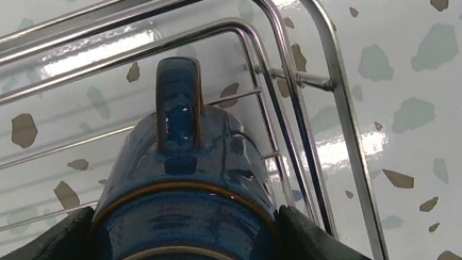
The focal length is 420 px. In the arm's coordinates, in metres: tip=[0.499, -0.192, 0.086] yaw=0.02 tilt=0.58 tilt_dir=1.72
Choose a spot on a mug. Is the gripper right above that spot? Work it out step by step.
Mug: at (185, 239)
Going straight down, the gripper lands at: (189, 212)
Offset right in the picture ≈ 0.004 m
Offset up in the picture ≈ 0.012 m, after correcting for the viewing angle (in raw pixels, the point is below the landing spot)
Picture right, in the arm's axes = (cos(yaw), sin(yaw)) = (cos(0.02), sin(0.02)) = (1.000, 0.020)
Picture up, in the arm's axes = (-sin(yaw), cos(yaw)) = (-0.020, 1.000)
Move = offset right * picture right + offset up * picture up = 0.004 * (1.000, 0.020) + 0.012 * (-0.020, 1.000) = (0.004, 0.012) m
Goal = tip + move = (0.499, -0.192) + (0.004, 0.012) = (0.503, -0.180) m
Length of the move = sqrt(0.004^2 + 0.012^2) = 0.013 m
Lined up (within 0.02 m)? 0.013 < 0.02, so yes
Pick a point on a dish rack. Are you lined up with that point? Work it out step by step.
Dish rack: at (280, 118)
Going straight down, the gripper lands at: (189, 212)
Offset right in the picture ≈ 0.037 m
Offset up in the picture ≈ 0.021 m
Picture right, in the arm's axes = (cos(yaw), sin(yaw)) = (cos(0.02), sin(0.02)) = (1.000, 0.020)
Picture up, in the arm's axes = (-sin(yaw), cos(yaw)) = (-0.020, 1.000)
Move = offset right * picture right + offset up * picture up = 0.037 * (1.000, 0.020) + 0.021 * (-0.020, 1.000) = (0.037, 0.022) m
Goal = tip + move = (0.499, -0.192) + (0.037, 0.022) = (0.536, -0.170) m
Length of the move = sqrt(0.037^2 + 0.022^2) = 0.043 m
Lined up (within 0.02 m)? 0.043 >= 0.02, so no
